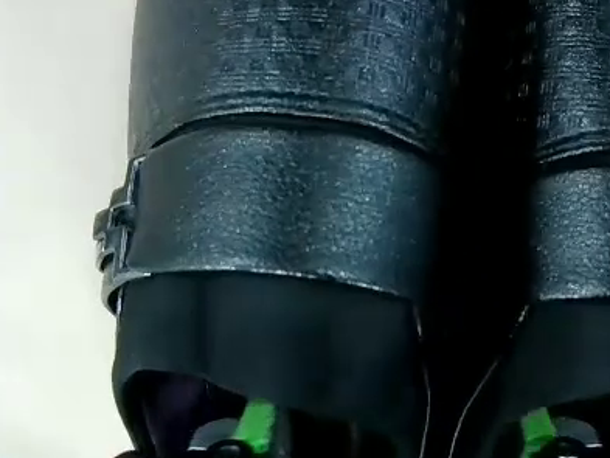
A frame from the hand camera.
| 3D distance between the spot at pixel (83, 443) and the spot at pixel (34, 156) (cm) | 14 |
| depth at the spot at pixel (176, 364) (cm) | 9 |
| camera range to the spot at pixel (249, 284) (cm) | 9 |
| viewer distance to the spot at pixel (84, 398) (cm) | 23 |
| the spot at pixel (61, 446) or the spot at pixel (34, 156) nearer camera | spot at pixel (34, 156) |
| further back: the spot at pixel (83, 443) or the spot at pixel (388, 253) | spot at pixel (83, 443) |
